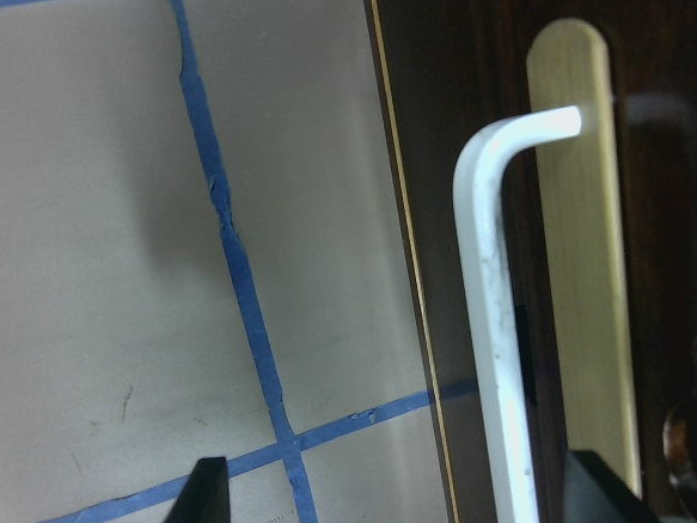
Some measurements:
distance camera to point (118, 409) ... 0.272m
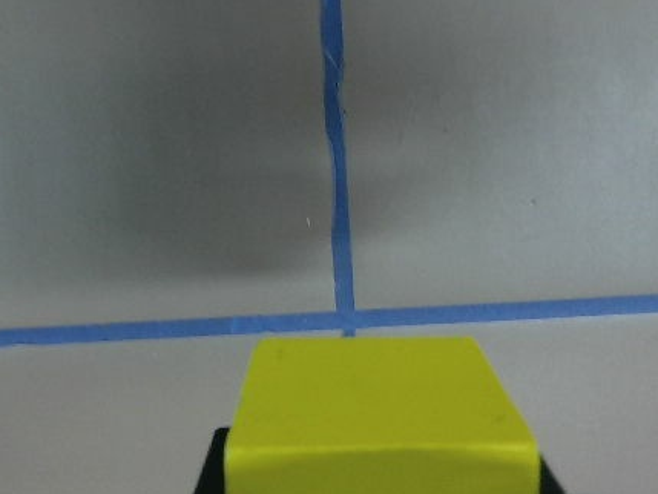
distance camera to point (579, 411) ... 0.384m
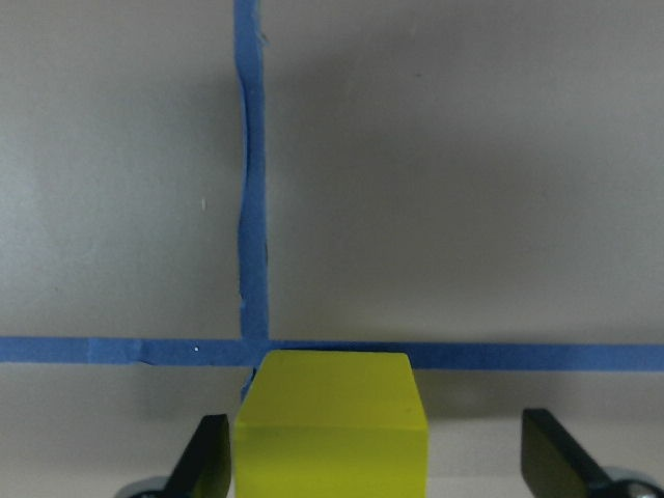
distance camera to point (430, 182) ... 0.161m
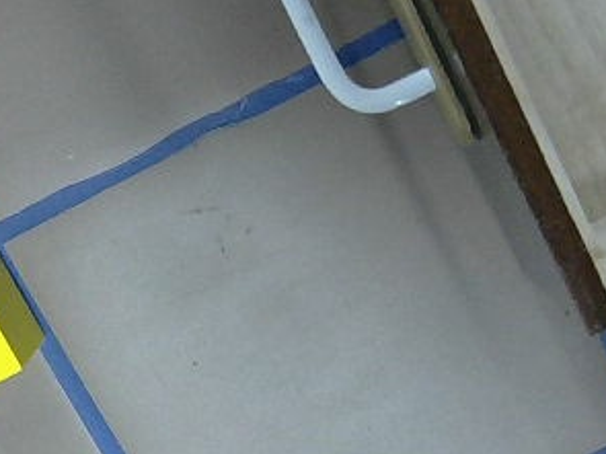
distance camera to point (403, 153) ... 0.446m
